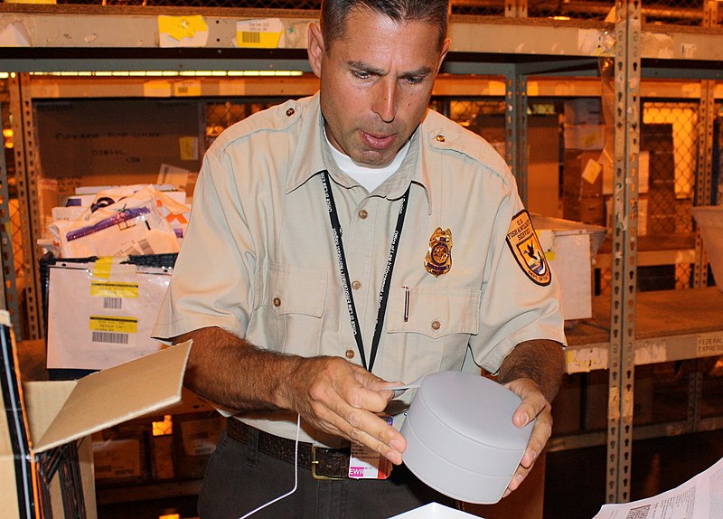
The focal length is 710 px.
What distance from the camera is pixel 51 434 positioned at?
558 millimetres

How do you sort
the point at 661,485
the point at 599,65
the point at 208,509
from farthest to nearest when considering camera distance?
the point at 661,485 > the point at 599,65 > the point at 208,509

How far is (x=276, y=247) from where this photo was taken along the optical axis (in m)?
1.22

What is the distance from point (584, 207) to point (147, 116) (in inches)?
86.2

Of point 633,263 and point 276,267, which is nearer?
point 276,267

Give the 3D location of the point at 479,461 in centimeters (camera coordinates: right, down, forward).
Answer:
(14, 23, 81)

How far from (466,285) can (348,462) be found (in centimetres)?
36

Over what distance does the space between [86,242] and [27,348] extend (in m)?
0.48

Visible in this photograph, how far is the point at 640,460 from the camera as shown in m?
3.09

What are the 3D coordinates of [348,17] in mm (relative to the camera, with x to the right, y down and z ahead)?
(-20, -365, 1065)

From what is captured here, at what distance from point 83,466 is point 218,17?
101 centimetres

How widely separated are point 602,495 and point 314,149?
2169 millimetres

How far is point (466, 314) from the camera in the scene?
4.07 feet

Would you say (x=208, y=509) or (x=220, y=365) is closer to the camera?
(x=220, y=365)

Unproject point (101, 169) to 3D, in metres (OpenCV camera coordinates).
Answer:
(-1.16, -0.40, 3.15)

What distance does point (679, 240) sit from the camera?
358cm

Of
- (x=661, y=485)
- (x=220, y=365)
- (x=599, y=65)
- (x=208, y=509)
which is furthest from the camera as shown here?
(x=661, y=485)

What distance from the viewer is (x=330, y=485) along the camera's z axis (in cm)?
120

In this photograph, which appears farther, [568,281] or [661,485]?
[661,485]

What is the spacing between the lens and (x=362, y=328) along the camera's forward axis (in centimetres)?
121

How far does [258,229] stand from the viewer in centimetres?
121

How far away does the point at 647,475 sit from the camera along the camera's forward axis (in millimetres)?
2945

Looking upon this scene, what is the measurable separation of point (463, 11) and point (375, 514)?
3169 mm
